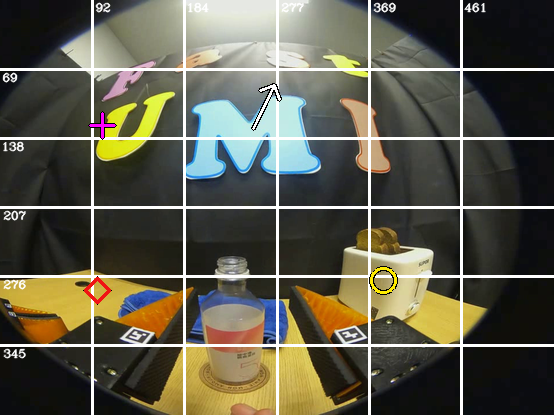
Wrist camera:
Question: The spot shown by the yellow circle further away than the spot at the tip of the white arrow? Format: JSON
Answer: {"estimate": false}

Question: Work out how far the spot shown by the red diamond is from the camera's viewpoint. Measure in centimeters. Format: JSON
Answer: {"estimate_cm": 29.0}

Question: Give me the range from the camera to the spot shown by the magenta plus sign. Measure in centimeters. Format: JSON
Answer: {"estimate_cm": 41.9}

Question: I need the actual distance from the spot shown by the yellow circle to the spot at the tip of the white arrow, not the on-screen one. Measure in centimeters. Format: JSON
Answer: {"estimate_cm": 66.1}

